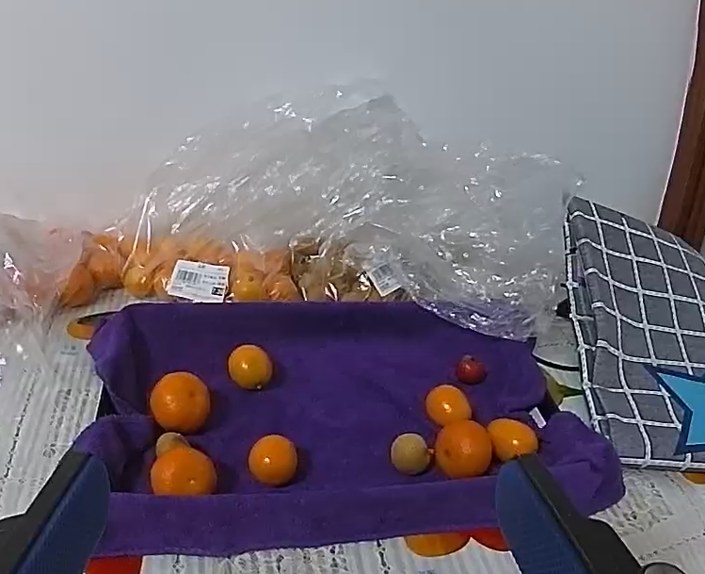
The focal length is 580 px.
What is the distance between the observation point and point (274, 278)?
0.55 m

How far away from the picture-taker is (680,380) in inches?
18.54

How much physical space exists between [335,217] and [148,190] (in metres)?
0.19

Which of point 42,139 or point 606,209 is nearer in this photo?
point 42,139

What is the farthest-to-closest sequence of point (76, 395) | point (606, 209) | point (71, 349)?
point (606, 209), point (71, 349), point (76, 395)

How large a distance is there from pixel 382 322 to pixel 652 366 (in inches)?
10.21

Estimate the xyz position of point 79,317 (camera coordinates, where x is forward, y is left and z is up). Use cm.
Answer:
(50.4, 25.8, -2.8)

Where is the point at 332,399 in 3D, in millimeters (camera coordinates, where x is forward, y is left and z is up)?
(443, 15, -87)

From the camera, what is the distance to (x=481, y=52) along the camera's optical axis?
604mm

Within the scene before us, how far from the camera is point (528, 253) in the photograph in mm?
520

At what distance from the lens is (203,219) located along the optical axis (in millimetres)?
557

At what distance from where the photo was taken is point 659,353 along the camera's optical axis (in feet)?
1.63

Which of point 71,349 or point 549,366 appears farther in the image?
point 549,366

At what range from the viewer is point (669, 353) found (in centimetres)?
49.8

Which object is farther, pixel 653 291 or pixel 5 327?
pixel 653 291

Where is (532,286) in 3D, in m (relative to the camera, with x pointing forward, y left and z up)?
(0.517, -0.167, 0.001)

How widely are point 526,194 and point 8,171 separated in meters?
0.56

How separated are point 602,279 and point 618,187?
26.4cm

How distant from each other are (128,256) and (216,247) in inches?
3.57

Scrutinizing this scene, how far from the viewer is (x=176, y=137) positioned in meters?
0.58

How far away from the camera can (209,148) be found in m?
0.54

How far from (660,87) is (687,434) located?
0.49 metres

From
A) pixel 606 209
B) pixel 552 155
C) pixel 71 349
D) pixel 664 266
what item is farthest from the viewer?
pixel 552 155
